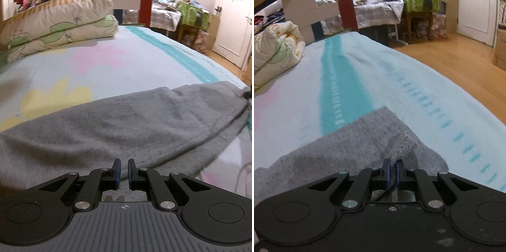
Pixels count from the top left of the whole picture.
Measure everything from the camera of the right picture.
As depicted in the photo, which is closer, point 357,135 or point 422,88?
point 357,135

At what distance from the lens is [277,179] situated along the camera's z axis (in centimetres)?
13.9

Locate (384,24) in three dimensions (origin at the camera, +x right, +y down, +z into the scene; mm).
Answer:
(27, -1186, 1397)

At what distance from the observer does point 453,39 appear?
1.839m

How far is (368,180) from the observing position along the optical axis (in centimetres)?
7.9

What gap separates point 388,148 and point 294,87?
1.115 ft

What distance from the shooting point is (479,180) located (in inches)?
4.91

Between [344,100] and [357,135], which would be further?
[344,100]

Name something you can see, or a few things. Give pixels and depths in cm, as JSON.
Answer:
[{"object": "pants", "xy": [343, 147], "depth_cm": 16.4}]

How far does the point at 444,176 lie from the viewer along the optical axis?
0.078m

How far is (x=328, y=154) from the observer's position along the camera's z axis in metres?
0.159

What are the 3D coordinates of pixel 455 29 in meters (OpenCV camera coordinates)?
(1.424, -1.907, 2.095)

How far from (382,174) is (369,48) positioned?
1.524ft

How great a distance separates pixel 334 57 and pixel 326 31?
777mm

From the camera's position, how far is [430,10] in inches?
52.61

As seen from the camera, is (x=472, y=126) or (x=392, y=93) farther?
(x=392, y=93)

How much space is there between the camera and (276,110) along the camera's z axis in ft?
0.918

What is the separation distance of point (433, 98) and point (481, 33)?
2.708 m
